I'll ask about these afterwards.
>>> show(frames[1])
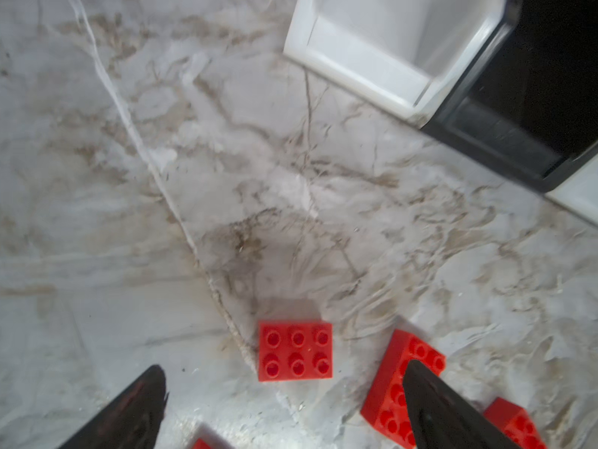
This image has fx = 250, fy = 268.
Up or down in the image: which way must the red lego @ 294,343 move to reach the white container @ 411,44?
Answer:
Up
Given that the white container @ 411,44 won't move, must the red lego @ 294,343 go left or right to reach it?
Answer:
Right
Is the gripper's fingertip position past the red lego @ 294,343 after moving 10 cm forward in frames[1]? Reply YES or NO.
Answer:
YES
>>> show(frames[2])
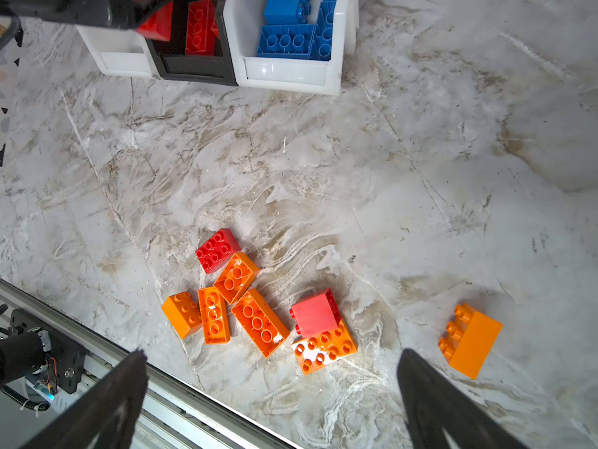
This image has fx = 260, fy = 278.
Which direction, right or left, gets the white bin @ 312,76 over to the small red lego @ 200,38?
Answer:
Left
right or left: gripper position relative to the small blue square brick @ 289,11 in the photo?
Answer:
Left
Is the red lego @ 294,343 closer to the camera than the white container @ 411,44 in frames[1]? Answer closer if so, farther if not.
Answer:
Closer
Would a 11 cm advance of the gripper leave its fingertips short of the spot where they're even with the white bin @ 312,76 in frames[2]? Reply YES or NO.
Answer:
YES
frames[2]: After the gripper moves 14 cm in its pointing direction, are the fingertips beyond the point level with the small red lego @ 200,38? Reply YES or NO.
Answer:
NO
